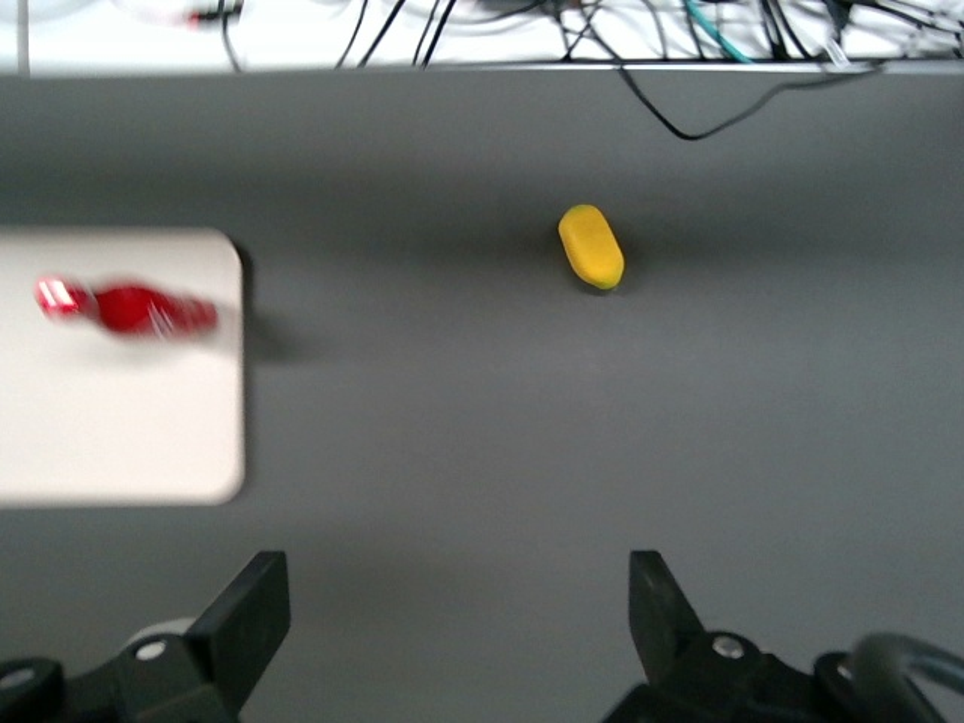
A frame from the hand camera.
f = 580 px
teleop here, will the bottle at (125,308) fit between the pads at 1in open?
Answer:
no
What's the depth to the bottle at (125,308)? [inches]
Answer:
17.9in
